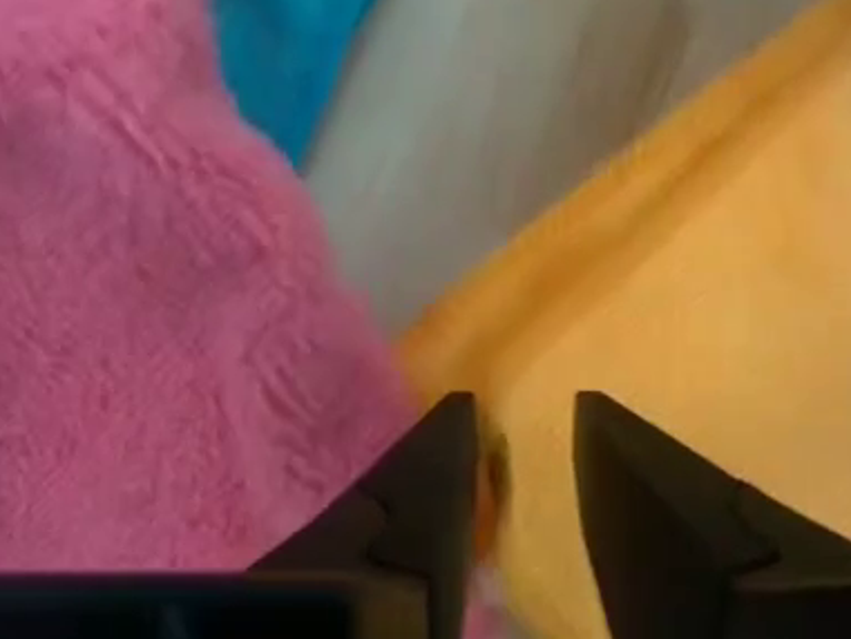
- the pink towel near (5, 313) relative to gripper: 0.076 m to the left / 0.017 m up / 0.001 m back.
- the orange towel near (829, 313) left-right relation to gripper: Right.
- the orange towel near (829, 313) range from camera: 0.149 m.
